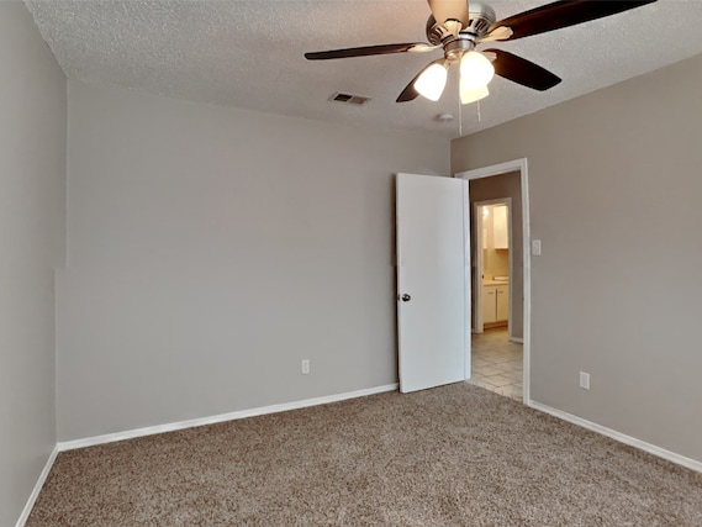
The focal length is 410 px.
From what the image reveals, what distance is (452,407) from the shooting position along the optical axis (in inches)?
136

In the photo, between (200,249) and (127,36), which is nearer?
(127,36)

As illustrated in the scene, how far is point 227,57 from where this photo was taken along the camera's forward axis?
96.1 inches

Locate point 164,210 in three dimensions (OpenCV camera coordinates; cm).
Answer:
(-136, -39, 300)

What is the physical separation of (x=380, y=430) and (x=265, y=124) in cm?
254

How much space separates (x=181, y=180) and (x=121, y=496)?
2046mm

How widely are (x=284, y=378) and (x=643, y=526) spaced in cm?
245

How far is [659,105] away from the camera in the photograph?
8.66ft

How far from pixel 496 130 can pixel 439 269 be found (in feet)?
4.49

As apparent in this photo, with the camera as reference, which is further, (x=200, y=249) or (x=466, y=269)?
(x=466, y=269)

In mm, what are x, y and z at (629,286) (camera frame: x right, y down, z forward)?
(1883, 158, 2817)

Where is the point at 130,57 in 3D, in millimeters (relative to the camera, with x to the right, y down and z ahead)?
(-1299, -1211, 2420)

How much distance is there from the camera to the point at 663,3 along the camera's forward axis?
75.8 inches

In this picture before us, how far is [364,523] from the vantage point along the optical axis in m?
1.97

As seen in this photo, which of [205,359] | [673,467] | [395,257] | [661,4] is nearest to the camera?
[661,4]

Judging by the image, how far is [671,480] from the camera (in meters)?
2.35

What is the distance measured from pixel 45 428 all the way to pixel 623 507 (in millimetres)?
3176

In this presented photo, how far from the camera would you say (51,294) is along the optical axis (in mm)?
2523

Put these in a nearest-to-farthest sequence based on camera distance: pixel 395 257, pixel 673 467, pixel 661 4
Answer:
pixel 661 4, pixel 673 467, pixel 395 257

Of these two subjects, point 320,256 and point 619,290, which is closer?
point 619,290

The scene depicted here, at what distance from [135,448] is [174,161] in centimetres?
201

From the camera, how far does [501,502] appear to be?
2136mm

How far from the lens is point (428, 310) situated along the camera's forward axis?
393cm
